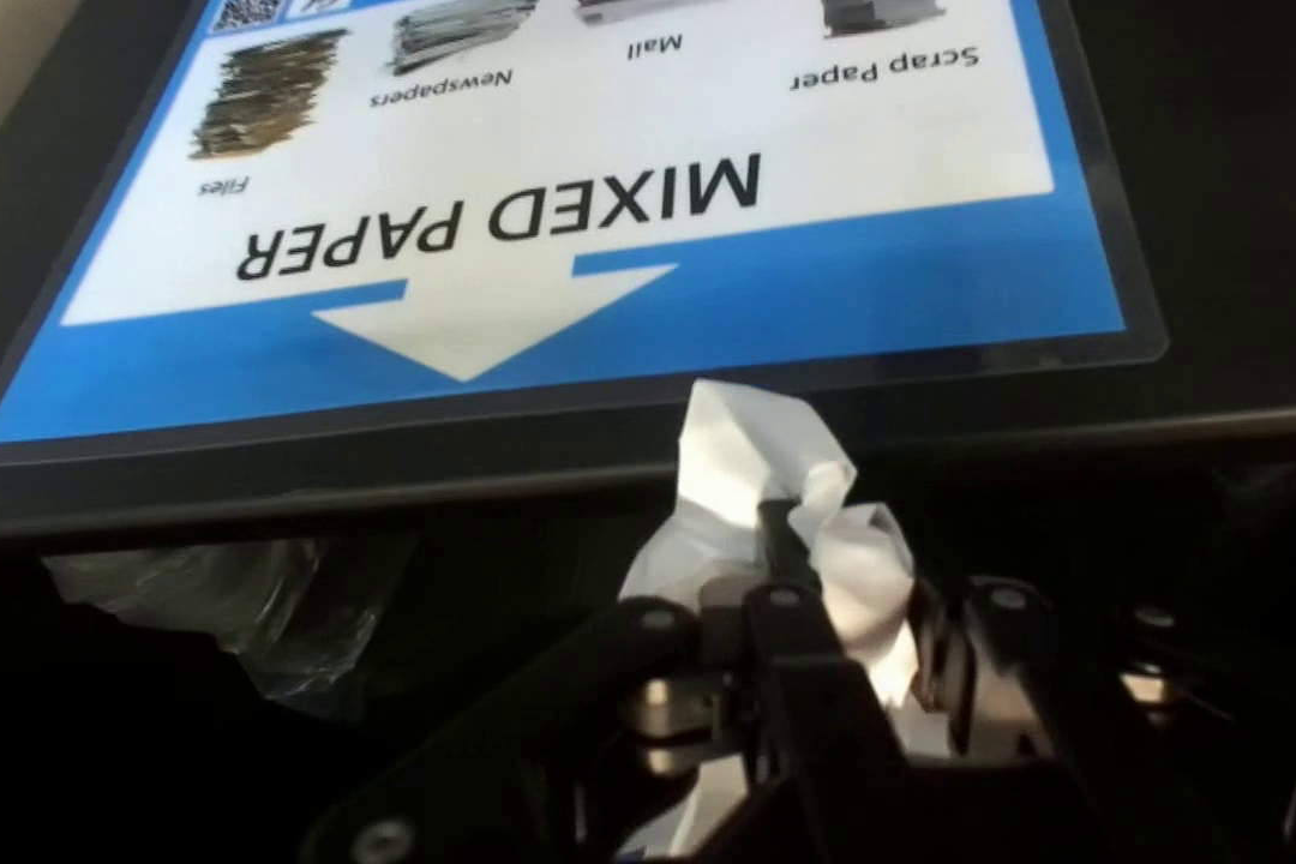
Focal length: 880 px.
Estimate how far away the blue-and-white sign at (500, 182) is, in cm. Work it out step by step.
Real size ≈ 28.3 cm
Edge pixels: (98, 224), (1068, 124)
Apparent size = √((1068 - 98)² + (224 - 124)²) = 975 px
Distance from the camera = focal length · real size / apparent size = 880 · 28.3 / 975 = 25.5 cm
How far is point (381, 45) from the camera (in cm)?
29.4
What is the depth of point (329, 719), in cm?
42.3
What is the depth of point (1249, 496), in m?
0.236
